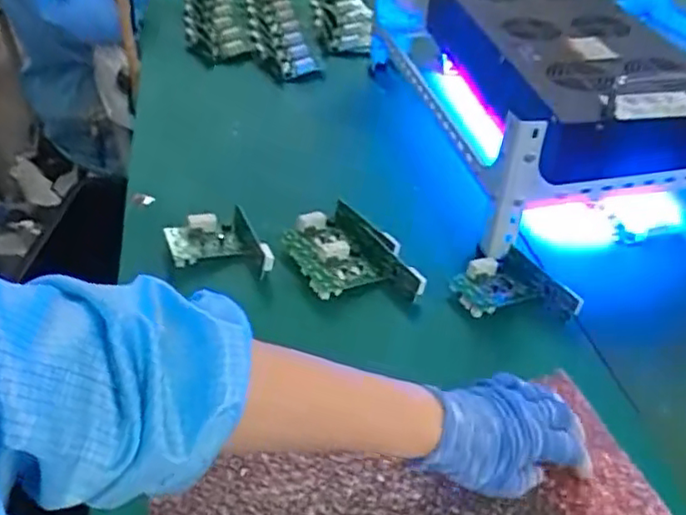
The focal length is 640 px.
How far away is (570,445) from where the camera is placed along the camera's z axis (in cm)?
47.8

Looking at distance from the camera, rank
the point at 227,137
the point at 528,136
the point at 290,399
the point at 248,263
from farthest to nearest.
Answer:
the point at 227,137 > the point at 248,263 > the point at 528,136 > the point at 290,399

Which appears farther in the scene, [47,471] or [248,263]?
[248,263]

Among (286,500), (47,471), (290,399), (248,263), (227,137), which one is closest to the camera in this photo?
(47,471)

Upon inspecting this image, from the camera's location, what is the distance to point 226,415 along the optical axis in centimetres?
36.8

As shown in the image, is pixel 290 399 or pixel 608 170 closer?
pixel 290 399

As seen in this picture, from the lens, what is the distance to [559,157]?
0.631 m

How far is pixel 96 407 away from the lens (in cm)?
33.8

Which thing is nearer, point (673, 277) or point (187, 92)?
point (673, 277)

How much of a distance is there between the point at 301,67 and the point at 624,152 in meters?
0.655

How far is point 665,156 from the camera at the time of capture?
647 millimetres

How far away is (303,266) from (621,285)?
397 mm

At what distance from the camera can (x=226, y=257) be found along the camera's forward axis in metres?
0.715

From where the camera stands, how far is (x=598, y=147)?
2.076 feet

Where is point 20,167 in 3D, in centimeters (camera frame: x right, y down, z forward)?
(-57.9, -16.1, 116.5)

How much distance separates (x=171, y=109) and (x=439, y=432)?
1151 mm

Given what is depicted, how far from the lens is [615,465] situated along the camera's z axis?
19.90 inches

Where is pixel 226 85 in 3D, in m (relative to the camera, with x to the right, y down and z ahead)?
(-0.228, -0.335, 1.257)

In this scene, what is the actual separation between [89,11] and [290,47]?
0.347 metres

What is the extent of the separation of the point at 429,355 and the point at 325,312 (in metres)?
0.116

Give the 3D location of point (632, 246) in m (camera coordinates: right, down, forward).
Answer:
(0.337, -0.013, 0.741)

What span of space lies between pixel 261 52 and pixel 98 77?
34.7cm

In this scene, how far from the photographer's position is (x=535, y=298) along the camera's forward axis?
2.144 ft
